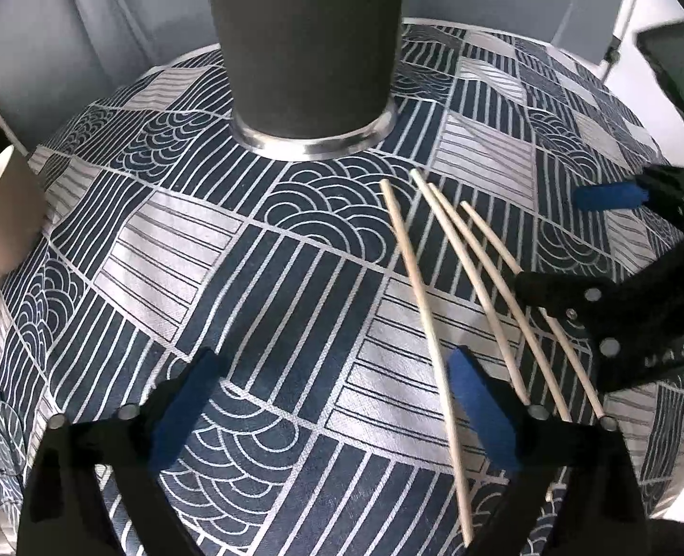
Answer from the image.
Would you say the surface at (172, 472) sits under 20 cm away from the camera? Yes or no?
Yes
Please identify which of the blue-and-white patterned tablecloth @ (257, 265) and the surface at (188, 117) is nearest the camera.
The blue-and-white patterned tablecloth @ (257, 265)
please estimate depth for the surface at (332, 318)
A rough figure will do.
12 cm
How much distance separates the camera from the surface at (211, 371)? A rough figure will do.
10 cm
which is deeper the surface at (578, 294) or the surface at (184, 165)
The surface at (184, 165)
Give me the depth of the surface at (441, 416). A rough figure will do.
11 cm
